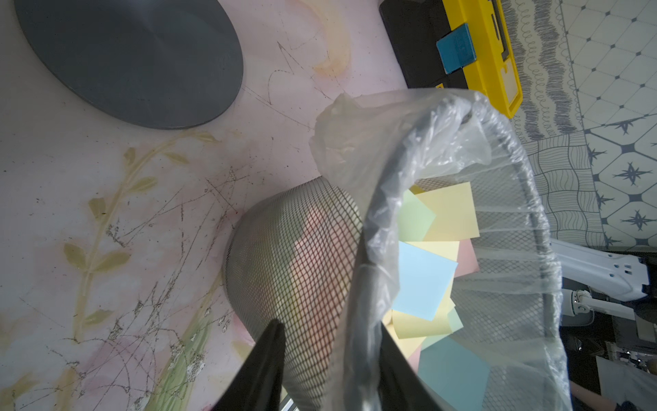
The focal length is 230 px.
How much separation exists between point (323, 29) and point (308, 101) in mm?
141

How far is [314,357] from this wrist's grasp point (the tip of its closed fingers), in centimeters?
4.1

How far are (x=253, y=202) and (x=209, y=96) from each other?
13.6 cm

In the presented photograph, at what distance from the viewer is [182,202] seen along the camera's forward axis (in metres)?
0.270

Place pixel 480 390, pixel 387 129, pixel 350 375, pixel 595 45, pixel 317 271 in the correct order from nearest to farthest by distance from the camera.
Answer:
pixel 350 375
pixel 387 129
pixel 317 271
pixel 480 390
pixel 595 45

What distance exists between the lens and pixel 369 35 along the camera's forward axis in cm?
48.7

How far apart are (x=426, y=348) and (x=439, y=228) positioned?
0.105 meters

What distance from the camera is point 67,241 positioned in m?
0.215

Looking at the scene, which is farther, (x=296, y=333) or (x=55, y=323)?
(x=55, y=323)

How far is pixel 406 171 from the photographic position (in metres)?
0.087

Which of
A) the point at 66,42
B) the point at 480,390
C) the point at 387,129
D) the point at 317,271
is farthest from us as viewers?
the point at 66,42

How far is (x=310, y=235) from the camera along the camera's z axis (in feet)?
0.480

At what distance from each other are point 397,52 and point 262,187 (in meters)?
0.450

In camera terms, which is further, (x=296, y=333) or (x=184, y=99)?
(x=184, y=99)

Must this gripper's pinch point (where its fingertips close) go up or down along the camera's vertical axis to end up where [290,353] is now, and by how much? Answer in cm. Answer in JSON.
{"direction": "down", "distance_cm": 3.5}

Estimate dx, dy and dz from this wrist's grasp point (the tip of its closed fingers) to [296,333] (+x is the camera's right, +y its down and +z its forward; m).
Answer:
(-0.017, 0.022, 0.040)

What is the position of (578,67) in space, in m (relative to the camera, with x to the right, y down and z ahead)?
(0.548, -0.271, 0.496)

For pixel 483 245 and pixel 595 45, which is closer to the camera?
pixel 483 245

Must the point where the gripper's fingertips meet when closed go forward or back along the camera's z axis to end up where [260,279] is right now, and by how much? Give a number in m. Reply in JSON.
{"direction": "forward", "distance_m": 0.081}

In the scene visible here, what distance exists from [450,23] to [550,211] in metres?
0.550

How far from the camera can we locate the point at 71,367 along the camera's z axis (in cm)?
21.1

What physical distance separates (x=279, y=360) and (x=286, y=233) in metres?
0.085

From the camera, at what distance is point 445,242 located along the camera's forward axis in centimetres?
19.8

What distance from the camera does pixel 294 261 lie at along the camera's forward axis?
14.9 cm

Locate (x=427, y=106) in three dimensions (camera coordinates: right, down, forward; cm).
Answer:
(4.6, -4.0, 10.2)

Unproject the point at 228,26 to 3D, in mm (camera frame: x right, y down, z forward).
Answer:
(-129, -219, 307)

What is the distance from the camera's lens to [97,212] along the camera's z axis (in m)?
0.228
